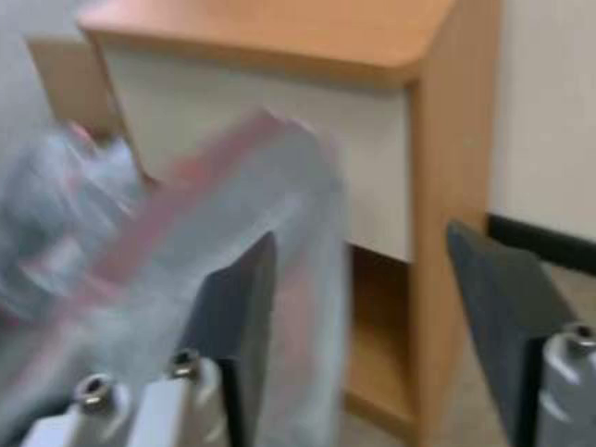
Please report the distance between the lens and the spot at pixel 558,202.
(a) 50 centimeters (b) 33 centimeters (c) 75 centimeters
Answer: (c)
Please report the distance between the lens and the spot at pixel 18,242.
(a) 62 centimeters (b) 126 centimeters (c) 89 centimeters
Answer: (c)
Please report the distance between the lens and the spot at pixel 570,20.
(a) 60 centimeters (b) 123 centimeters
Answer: (a)
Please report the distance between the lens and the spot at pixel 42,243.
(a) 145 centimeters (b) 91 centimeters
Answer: (b)
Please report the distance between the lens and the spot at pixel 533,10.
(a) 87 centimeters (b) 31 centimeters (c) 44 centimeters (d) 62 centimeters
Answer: (d)
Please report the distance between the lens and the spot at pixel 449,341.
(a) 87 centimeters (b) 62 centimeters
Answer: (b)
